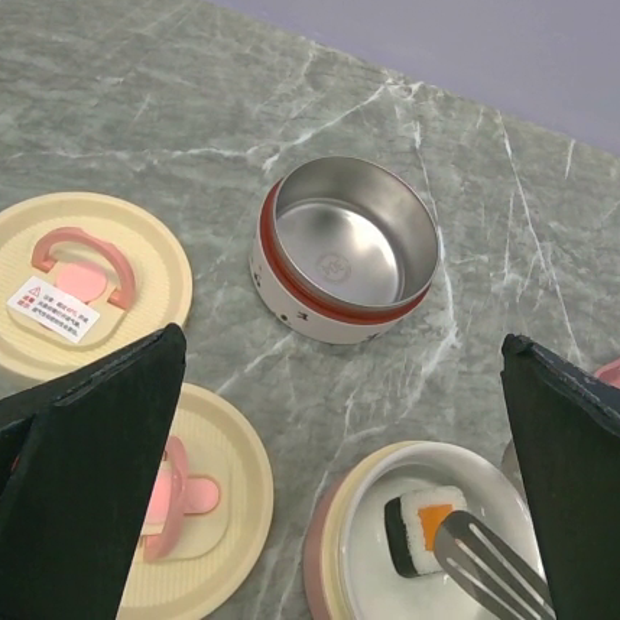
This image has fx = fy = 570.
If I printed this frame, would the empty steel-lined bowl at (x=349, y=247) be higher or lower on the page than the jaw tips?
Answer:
higher
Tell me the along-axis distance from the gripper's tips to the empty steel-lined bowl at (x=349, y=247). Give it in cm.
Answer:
19
